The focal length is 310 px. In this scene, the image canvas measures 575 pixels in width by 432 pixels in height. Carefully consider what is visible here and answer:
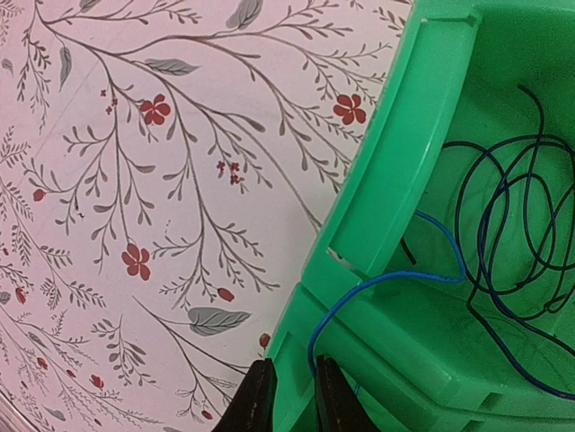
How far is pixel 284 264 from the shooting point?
13.8 cm

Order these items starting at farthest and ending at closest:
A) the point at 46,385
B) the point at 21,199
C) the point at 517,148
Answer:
1. the point at 46,385
2. the point at 21,199
3. the point at 517,148

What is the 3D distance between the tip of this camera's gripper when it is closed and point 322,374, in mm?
21

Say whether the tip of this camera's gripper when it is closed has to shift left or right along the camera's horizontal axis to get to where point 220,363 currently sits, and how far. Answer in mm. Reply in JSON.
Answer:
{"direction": "left", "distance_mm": 38}

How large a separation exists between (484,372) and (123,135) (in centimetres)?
17.2

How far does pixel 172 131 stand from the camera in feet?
0.432

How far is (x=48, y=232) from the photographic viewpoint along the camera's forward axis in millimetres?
143

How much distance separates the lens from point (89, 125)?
133 mm

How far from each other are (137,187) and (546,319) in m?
0.238

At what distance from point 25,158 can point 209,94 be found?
128mm

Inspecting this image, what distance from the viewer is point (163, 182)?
135mm

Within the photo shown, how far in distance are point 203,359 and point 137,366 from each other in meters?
0.047

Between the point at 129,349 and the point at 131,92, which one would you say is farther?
the point at 129,349

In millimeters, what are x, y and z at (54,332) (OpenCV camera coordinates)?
(-158, 80, 154)

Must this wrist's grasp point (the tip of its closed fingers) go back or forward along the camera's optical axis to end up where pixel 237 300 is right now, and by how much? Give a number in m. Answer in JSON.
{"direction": "forward", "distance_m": 0.049}

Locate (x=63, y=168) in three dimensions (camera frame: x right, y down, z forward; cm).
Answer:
(-12.5, -2.5, 13.7)

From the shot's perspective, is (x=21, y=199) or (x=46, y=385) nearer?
(x=21, y=199)

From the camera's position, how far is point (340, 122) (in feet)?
0.418

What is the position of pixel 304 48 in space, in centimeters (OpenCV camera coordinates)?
(0.7, -7.4, 12.3)

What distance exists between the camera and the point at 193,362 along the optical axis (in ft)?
0.490

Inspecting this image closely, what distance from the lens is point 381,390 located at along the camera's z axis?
0.225ft

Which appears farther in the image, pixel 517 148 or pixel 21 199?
pixel 21 199

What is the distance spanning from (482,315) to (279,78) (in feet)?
0.496

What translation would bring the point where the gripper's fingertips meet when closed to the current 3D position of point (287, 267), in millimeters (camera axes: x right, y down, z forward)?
(-2, -28, 45)

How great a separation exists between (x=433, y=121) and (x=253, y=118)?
79 millimetres

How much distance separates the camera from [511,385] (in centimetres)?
6.0

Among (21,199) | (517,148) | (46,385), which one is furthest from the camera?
(46,385)
